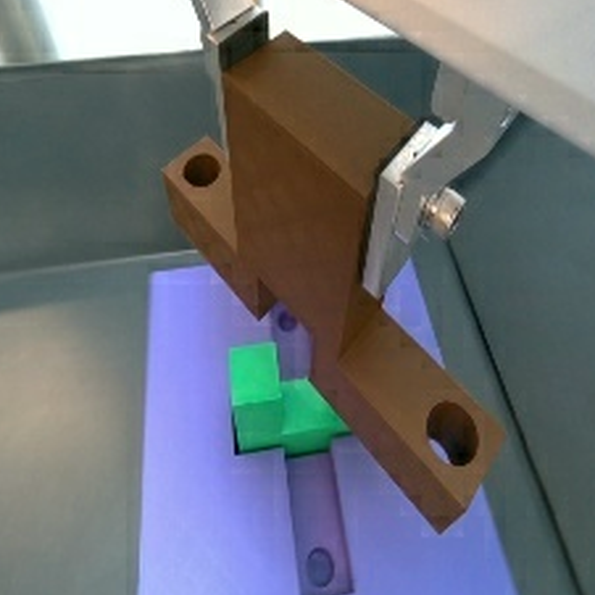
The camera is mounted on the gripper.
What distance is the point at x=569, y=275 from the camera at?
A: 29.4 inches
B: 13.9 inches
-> B: 13.9 inches
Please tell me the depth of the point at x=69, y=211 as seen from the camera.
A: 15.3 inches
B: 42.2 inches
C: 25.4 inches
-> A: 15.3 inches
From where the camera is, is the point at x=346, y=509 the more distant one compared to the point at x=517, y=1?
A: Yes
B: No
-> A: Yes
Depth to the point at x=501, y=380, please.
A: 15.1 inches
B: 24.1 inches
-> A: 15.1 inches
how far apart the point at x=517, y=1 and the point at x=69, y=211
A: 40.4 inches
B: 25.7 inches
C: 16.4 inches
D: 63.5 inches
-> C: 16.4 inches
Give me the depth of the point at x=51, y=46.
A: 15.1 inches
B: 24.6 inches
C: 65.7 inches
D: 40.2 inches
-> A: 15.1 inches
